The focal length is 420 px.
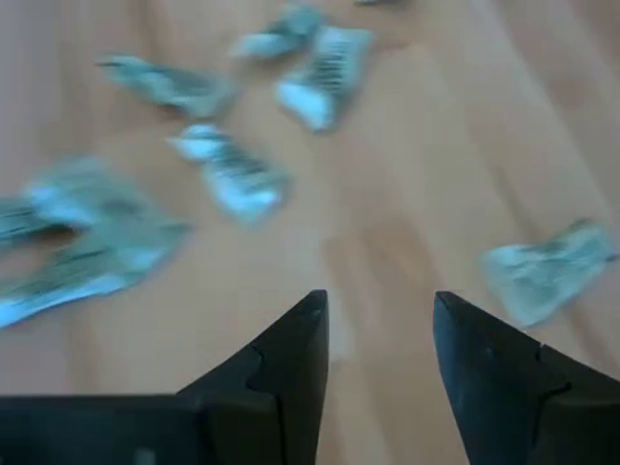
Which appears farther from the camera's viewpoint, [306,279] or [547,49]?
[547,49]

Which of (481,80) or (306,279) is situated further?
(481,80)

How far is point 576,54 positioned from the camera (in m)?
0.213

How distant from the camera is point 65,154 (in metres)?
0.199

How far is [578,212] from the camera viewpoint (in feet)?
0.594

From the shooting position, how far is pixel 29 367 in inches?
6.52

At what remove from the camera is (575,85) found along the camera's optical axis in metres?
0.206

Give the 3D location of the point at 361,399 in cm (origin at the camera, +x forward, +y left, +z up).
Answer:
(15.7, -2.0, -6.4)

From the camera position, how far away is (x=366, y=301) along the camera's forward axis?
170 millimetres

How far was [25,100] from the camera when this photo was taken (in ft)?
0.689

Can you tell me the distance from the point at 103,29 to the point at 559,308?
0.258 m

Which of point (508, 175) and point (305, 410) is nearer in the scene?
point (305, 410)

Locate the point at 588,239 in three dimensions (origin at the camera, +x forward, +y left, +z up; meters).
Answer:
(0.175, -0.124, -0.003)

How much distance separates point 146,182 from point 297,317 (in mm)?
131

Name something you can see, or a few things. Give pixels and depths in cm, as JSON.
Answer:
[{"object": "lone sachet", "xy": [548, 266], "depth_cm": 17.0}]

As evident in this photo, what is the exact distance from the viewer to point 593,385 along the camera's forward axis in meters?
0.057

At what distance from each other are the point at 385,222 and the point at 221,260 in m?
0.072

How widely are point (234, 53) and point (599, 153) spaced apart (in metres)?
0.188
